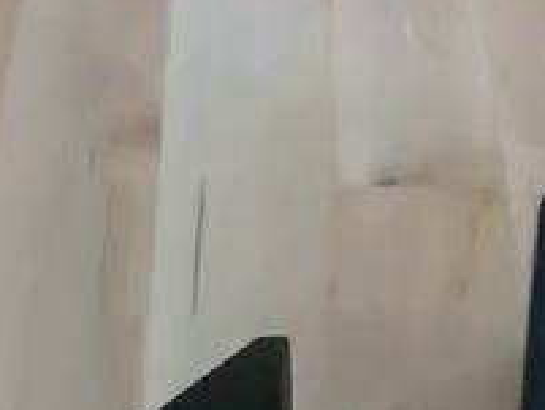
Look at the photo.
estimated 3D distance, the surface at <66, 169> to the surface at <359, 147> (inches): 3
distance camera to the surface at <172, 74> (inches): 10
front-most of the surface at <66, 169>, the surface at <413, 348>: surface at <413, 348>
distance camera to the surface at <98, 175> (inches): 9
